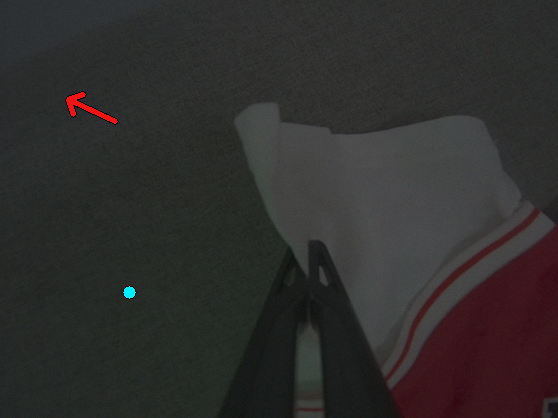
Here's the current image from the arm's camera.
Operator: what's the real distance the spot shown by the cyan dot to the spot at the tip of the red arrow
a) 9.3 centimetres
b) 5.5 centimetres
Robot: a)
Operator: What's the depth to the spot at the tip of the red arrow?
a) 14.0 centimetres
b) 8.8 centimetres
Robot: a)
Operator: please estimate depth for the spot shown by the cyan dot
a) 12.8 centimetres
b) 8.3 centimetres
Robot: a)
